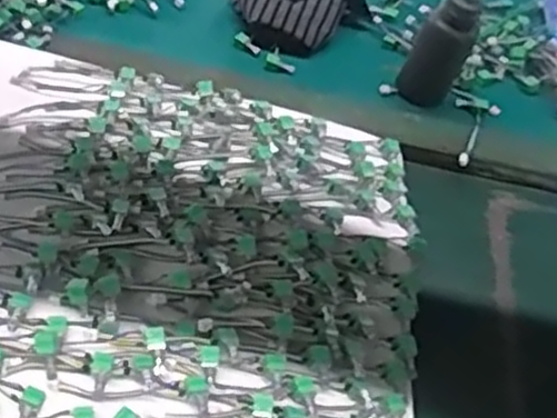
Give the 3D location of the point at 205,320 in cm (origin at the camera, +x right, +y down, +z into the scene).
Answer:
(-4.7, 7.0, 48.3)

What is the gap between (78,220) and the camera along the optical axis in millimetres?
511

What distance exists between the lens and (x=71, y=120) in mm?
578

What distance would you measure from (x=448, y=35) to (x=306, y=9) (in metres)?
0.142

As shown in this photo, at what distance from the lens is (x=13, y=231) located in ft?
1.624

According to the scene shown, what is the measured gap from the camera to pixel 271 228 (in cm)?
55.8

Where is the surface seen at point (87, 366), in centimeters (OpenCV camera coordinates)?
(-11.2, 9.2, 43.9)

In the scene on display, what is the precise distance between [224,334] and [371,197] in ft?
0.652

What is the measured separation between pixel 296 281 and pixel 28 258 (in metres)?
0.180

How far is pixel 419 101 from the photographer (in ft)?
2.487

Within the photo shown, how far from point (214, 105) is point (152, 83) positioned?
0.184ft

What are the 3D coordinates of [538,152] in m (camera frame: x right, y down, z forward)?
(0.228, -0.050, 0.747)

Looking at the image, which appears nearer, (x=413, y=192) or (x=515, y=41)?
(x=413, y=192)

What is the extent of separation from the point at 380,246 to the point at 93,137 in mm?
226

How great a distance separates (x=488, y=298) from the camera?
2.045 ft

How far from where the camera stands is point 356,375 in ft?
1.650

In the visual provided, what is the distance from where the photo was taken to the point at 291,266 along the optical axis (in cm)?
53.7

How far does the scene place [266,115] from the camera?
0.653 m

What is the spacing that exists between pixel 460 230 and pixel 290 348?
0.227 m
